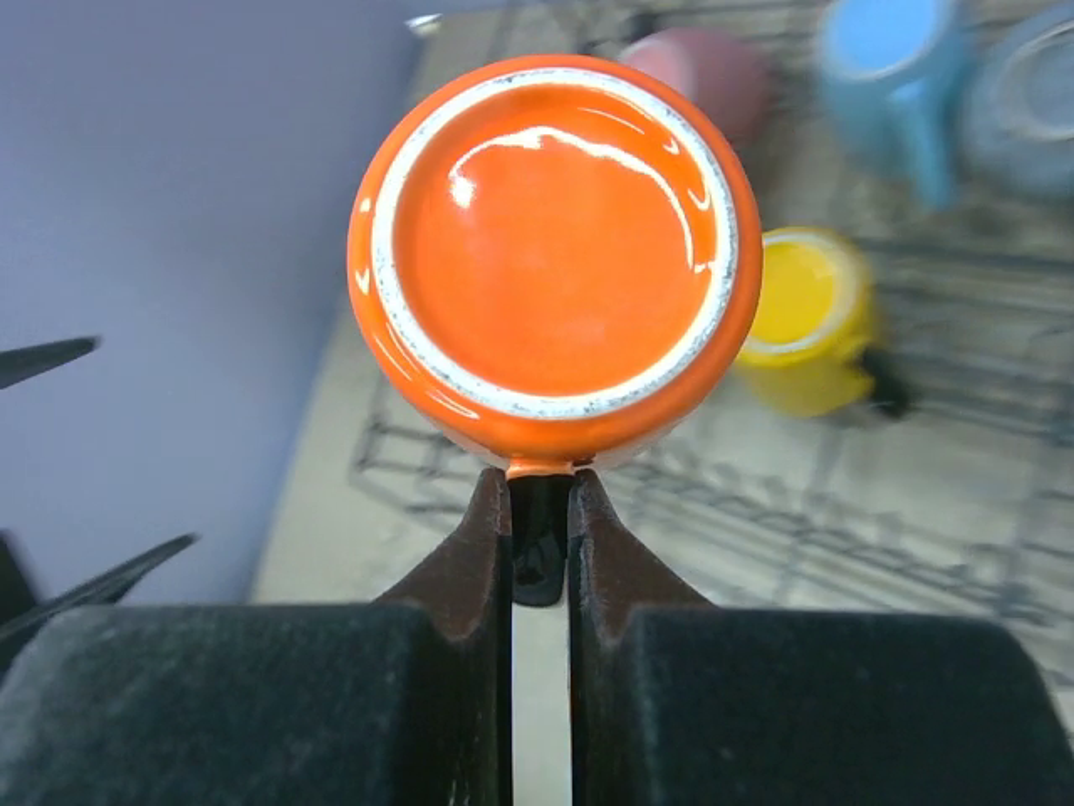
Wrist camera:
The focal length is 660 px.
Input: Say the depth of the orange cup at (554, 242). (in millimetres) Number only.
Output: 127
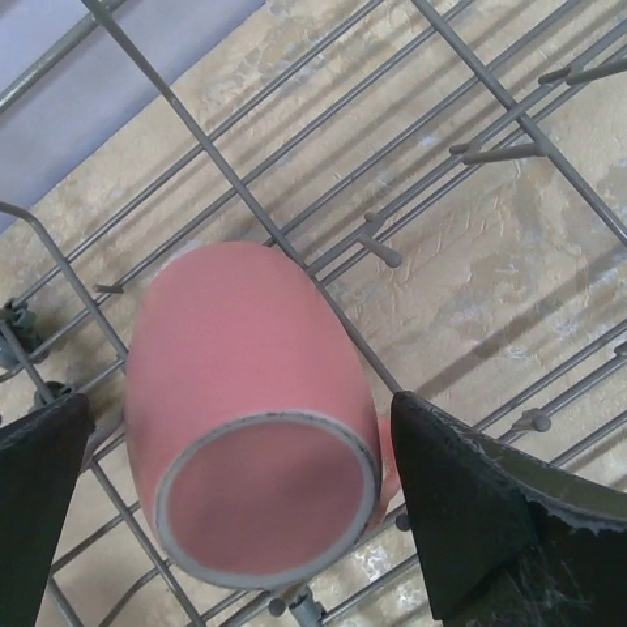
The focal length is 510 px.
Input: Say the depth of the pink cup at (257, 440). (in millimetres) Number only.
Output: 114
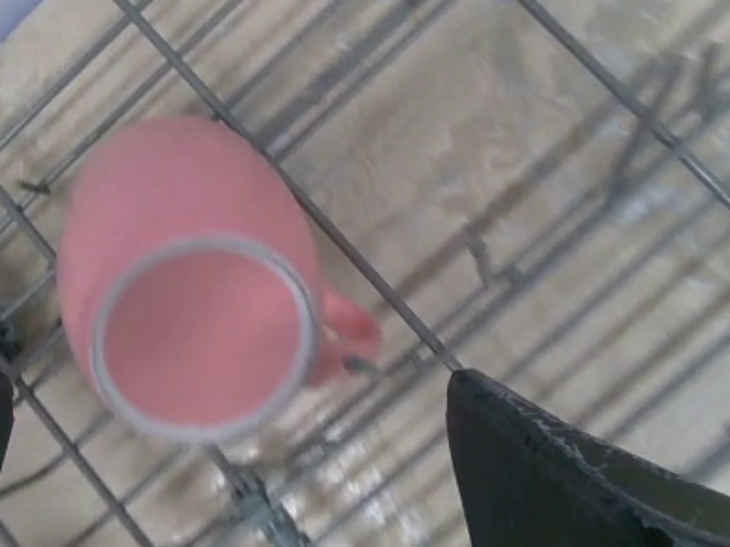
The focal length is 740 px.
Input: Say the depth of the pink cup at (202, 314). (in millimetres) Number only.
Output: 179
